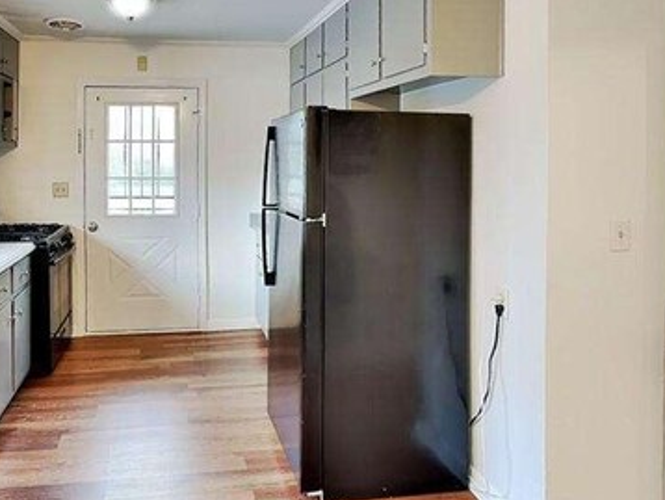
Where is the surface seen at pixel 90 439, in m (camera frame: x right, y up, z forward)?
(-1.22, -0.94, 3.28)

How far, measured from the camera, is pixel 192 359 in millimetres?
4595

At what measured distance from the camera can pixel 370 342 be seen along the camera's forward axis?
2.82 metres

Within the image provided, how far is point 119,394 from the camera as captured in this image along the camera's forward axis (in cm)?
389

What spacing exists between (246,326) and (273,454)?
2213mm

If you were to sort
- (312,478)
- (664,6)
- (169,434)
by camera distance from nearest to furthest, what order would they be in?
(664,6) < (312,478) < (169,434)

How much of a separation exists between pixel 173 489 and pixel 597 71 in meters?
2.38

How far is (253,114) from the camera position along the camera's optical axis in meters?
5.14

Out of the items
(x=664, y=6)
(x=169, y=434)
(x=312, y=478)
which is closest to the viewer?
(x=664, y=6)

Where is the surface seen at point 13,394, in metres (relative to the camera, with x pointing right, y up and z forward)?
(-1.82, -0.82, 3.67)

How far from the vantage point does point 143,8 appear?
3382mm

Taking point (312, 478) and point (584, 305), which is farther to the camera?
point (312, 478)

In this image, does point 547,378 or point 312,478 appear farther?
point 312,478

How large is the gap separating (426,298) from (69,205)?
10.6ft

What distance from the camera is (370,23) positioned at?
3.10 m

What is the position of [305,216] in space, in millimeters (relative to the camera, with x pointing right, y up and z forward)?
(-116, 145, 2691)

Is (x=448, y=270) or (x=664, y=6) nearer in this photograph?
(x=664, y=6)

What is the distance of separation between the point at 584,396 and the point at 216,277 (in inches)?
133

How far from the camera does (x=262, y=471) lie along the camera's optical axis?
3.05 metres

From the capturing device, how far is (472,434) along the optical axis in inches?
117

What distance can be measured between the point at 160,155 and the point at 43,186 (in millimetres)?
923

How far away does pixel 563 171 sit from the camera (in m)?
2.30

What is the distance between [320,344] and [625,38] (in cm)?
166
